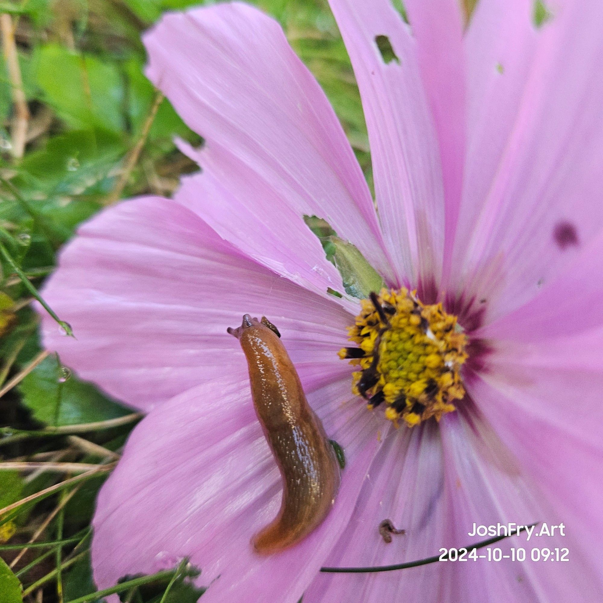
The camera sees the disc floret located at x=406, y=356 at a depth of 68 millimetres.
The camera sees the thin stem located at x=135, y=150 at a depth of 91 millimetres.
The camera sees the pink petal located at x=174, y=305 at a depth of 73 millimetres.
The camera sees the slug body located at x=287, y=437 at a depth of 69 millimetres.
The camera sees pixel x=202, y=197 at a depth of 72 millimetres.
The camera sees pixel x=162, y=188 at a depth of 93 millimetres.
